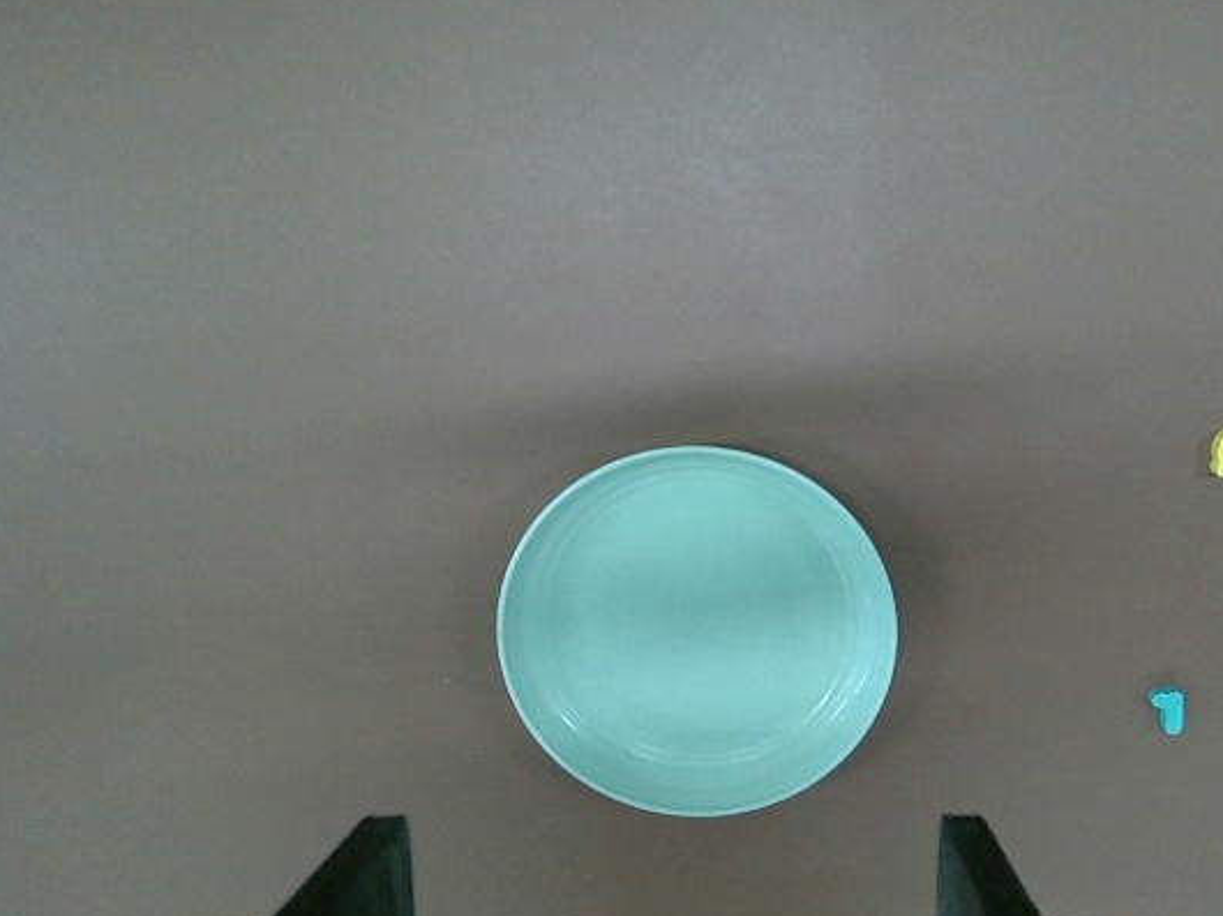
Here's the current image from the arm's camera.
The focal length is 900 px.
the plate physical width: 19.7 cm
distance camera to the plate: 46.0 cm
